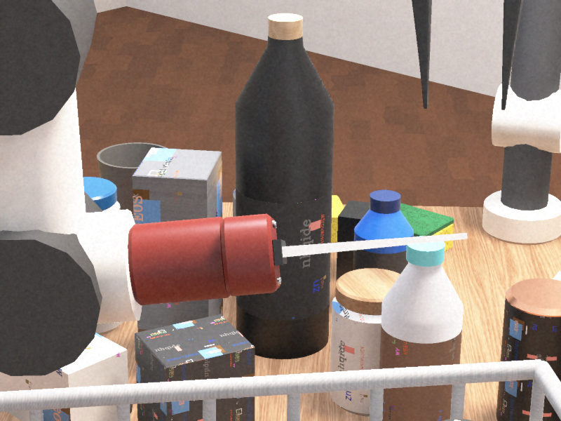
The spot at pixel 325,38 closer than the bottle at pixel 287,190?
no
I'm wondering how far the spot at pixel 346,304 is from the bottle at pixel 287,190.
about 0.12m
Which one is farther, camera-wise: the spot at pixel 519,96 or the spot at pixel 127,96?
the spot at pixel 127,96
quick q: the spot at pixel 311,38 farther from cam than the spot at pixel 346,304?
yes
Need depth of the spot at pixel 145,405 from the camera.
about 1.11m
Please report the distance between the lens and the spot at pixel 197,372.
about 1.06m
